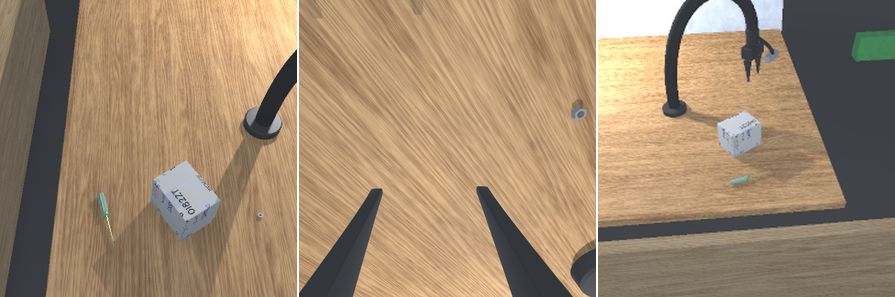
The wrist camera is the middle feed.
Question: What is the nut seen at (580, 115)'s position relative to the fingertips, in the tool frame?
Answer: Right 0.144 meters, up 0.036 meters, forward 0.067 meters.

